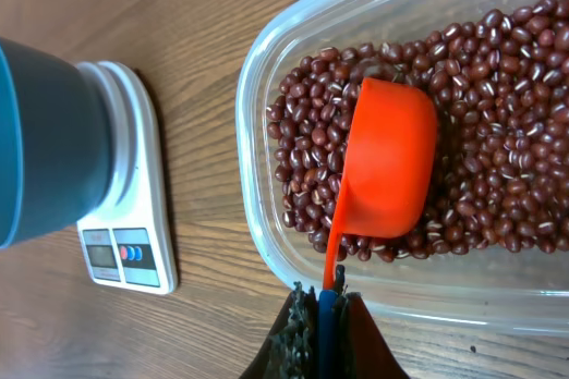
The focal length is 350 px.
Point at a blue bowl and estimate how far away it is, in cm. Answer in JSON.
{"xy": [49, 118], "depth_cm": 24.2}
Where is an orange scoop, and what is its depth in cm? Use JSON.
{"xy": [390, 146], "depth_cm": 12.0}
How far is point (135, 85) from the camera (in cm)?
30.8
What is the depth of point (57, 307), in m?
0.496
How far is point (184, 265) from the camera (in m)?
0.312
